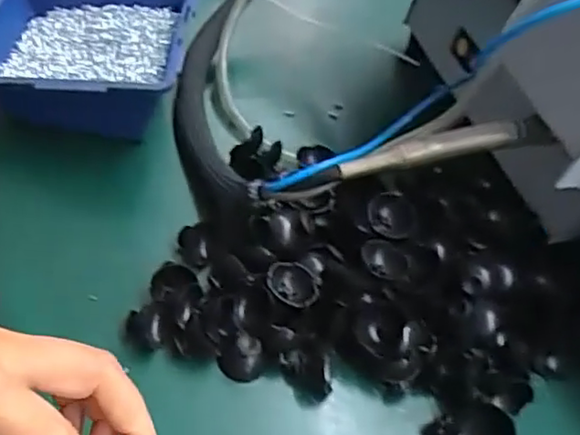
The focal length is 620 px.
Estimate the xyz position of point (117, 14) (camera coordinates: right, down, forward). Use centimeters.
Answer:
(-12.7, -14.4, 44.4)

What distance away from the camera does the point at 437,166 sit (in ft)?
1.438

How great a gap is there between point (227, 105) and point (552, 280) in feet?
0.782

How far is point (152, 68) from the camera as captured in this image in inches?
15.61

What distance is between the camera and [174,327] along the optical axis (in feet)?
1.085

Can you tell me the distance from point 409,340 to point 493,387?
0.057 m

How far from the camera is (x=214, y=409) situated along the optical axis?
0.319 meters

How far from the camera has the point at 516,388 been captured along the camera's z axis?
352 mm

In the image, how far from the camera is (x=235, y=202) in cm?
37.5

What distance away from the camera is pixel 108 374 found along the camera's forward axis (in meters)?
0.214

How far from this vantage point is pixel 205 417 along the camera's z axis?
0.315 m

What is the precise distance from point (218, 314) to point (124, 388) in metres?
0.122

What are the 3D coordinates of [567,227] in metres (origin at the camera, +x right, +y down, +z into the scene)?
(0.161, 0.009, 0.421)

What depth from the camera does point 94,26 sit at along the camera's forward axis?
0.439 m

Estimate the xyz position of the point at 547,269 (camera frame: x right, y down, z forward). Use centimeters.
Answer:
(14.6, 3.4, 40.5)

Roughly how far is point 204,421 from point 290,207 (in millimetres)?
141
